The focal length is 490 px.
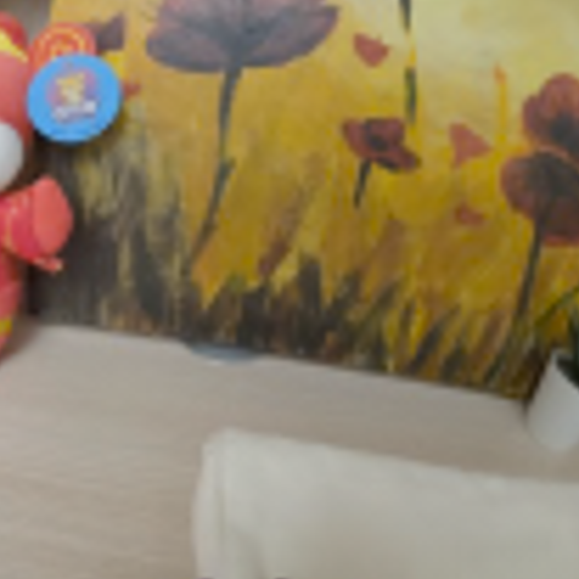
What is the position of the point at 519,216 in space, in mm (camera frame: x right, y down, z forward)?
(150, -54, 294)

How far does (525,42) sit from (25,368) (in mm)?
377

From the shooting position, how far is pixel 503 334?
32.1cm

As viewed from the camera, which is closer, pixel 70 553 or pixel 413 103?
pixel 70 553

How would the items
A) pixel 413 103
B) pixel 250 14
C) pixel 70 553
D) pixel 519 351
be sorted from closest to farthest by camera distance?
pixel 70 553
pixel 250 14
pixel 413 103
pixel 519 351

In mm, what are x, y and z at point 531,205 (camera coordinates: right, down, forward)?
(158, -62, 292)

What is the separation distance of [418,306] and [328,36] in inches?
6.90

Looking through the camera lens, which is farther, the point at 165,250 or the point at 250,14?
the point at 165,250

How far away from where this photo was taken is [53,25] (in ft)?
0.79

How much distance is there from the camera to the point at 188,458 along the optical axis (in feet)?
0.78

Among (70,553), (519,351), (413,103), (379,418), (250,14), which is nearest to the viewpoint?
(70,553)

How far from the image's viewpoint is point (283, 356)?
1.047 feet

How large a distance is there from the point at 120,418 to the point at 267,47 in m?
0.22

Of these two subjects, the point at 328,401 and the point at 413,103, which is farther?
the point at 328,401

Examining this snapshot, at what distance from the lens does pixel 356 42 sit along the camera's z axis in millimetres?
257

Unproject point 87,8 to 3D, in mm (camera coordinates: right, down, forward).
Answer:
(-110, -175, 238)

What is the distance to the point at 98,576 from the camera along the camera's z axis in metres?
0.17

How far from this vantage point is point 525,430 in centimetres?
31.6

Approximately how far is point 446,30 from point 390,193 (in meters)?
0.11

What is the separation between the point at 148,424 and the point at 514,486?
0.23 metres

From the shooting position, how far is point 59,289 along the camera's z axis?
29.4 cm

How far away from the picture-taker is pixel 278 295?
0.996 ft

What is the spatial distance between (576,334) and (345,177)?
185mm
